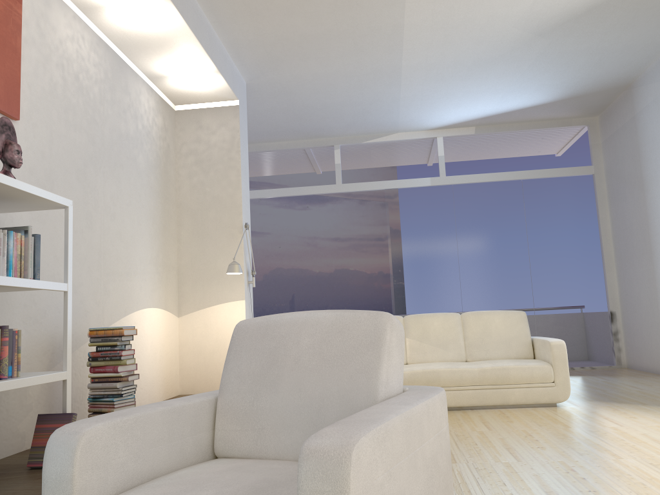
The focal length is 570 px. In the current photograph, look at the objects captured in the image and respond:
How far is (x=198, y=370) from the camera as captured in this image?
19.1 ft

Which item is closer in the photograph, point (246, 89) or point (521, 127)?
point (246, 89)

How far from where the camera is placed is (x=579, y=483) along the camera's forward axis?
2.71m

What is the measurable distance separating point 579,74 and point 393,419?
6.54m

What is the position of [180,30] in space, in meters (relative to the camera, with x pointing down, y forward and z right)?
(-1.77, 4.66, -1.22)

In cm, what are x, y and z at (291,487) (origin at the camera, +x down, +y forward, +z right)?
(63, 150, -10)

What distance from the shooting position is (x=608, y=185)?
26.4ft

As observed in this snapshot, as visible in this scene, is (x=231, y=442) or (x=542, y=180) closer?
(x=231, y=442)

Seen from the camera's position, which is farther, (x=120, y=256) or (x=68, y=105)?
(x=120, y=256)

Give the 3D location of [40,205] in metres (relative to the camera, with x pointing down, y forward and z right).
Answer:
(-0.22, 3.08, -1.56)

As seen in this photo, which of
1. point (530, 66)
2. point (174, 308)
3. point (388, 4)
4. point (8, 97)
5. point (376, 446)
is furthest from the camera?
point (530, 66)

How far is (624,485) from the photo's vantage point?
265 centimetres

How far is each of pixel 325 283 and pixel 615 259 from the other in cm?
742

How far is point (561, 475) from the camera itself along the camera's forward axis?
2.86 meters

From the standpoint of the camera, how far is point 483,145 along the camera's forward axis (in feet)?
29.9

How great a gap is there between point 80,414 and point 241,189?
2828 millimetres

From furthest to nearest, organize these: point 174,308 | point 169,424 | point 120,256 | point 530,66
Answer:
point 530,66
point 174,308
point 120,256
point 169,424

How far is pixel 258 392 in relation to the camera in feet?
6.31

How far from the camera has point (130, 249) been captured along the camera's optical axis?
4.90 metres

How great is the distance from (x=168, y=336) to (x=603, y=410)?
3961mm

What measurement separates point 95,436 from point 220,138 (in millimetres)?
4895

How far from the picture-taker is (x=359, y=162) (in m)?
9.76

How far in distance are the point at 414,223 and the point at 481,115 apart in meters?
1.79
